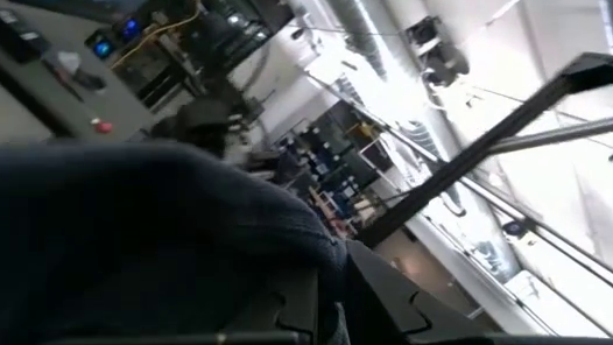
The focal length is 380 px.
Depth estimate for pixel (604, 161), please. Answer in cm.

292.9

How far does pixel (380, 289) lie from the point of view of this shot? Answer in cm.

7.3

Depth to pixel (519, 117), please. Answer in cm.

71.6

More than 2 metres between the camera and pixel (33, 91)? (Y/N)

N

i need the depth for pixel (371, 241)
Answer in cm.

72.9

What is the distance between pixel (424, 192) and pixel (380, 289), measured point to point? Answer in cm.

68.4

